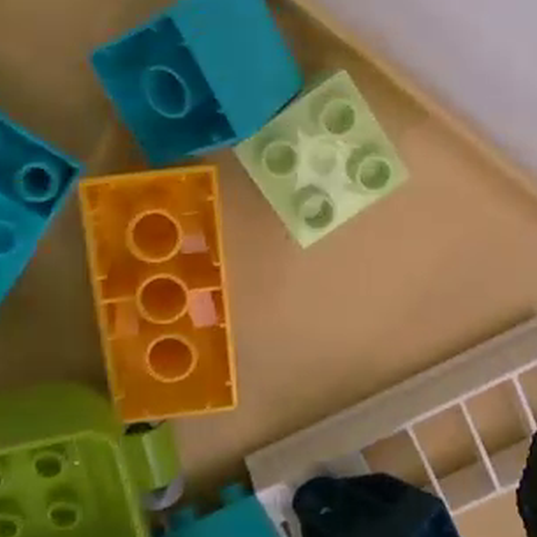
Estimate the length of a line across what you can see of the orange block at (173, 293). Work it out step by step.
True size ≈ 3.2 cm
Opposite edges: (94, 302), (225, 288)
Size in pixels = √((225 − 94)² + (302 − 288)²) = 132 px
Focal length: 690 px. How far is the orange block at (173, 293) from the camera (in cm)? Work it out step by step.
Distance from the camera = focal length × true size / size in pixels = 690 × 3.2 / 132 = 16.7 cm
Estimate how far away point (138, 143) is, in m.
0.181
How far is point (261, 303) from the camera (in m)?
0.196
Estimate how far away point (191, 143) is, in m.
0.161
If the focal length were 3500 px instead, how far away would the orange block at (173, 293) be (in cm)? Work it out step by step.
Distance from the camera = focal length × true size / size in pixels = 3500 × 3.2 / 132 = 84.8 cm
